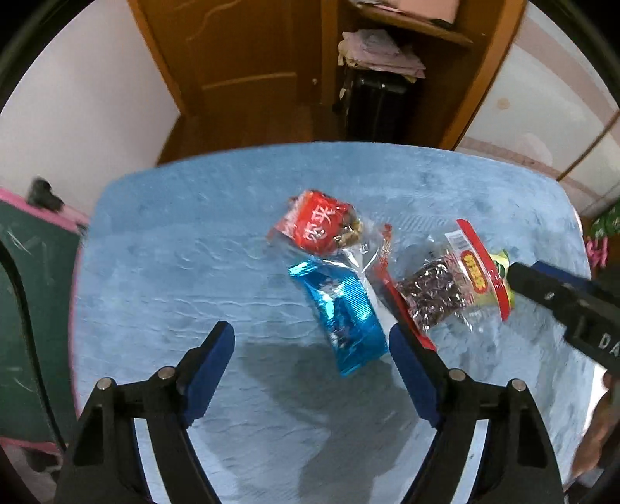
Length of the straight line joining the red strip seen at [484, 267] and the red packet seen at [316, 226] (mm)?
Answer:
120 millimetres
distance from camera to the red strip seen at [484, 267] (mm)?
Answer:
132 millimetres
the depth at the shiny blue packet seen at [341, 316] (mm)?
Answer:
134 millimetres
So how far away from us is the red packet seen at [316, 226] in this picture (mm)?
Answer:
136 millimetres
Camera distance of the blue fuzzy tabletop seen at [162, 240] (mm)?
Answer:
172 millimetres
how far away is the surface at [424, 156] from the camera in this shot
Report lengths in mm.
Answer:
188 millimetres
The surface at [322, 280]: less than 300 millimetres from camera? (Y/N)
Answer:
Y
